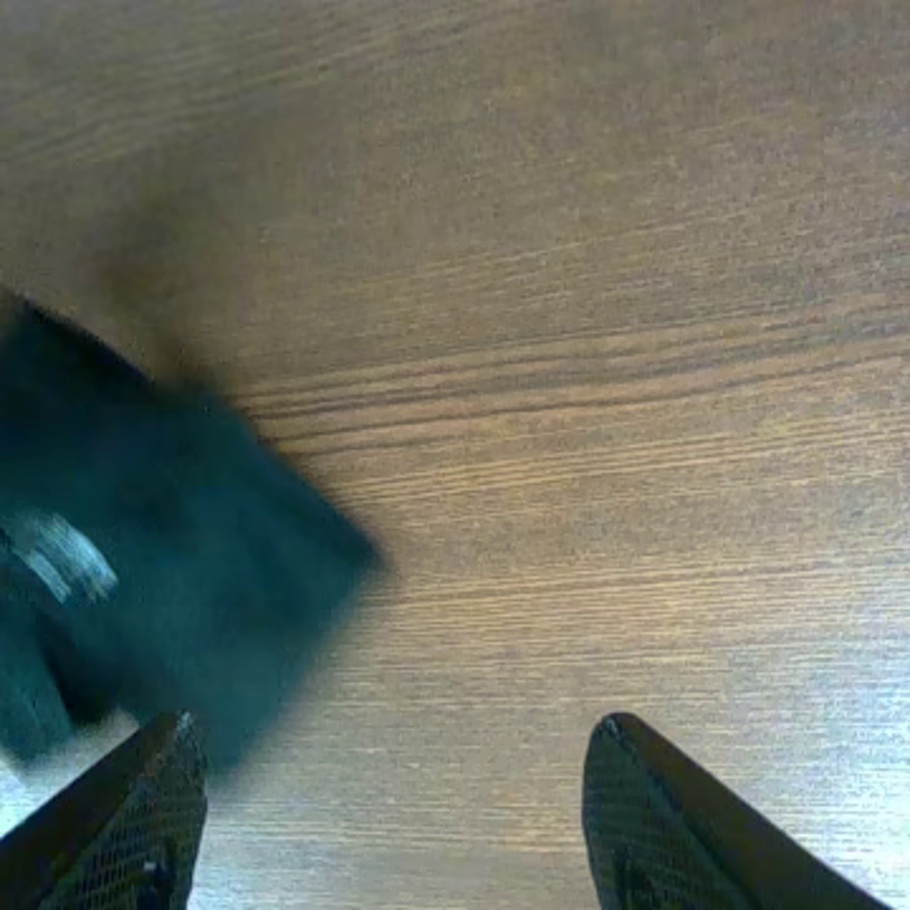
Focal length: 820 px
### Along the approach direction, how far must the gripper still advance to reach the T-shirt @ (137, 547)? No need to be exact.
24 cm

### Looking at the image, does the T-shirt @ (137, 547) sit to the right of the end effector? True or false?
False

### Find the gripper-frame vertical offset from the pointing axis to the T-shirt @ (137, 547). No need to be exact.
Down: 12 cm

